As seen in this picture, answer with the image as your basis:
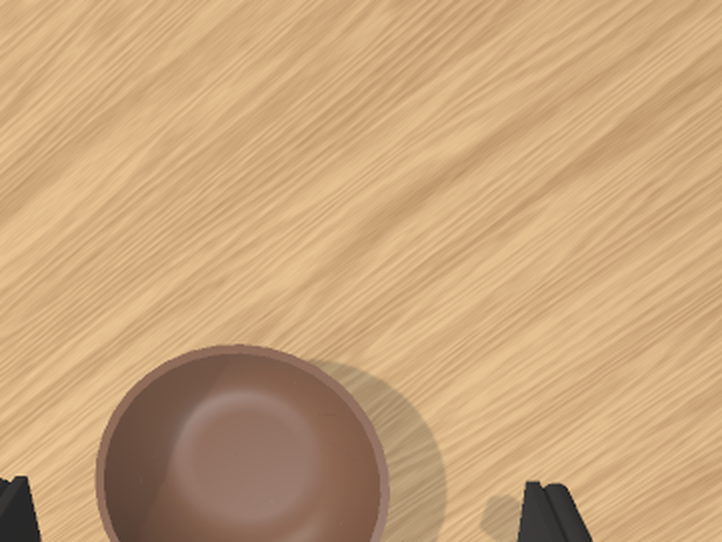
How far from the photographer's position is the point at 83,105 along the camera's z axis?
0.226 metres

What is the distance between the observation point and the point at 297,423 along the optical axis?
23.5 centimetres

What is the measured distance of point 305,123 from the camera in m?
0.228

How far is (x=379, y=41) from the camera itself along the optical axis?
0.739ft

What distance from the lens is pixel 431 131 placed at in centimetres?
22.9

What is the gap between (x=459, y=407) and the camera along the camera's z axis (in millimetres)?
239

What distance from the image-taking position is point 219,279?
23.3cm

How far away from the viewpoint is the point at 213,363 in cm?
21.8

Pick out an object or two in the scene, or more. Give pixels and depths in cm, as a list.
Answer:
- bowl [243,485]: 23.7 cm
